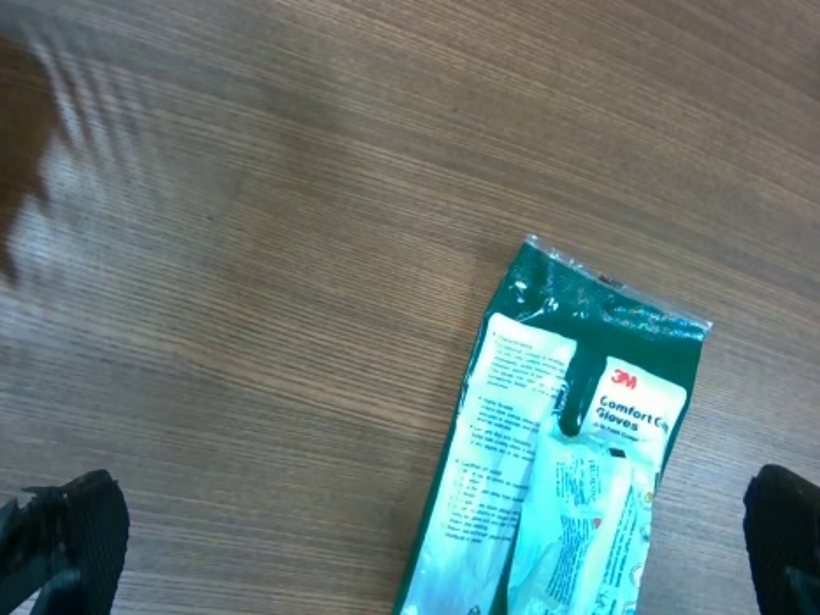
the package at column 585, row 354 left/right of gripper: right
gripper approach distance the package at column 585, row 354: 0.200 m
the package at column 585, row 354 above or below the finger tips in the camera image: above
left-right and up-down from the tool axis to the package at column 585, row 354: 0.075 m right and 0.093 m down
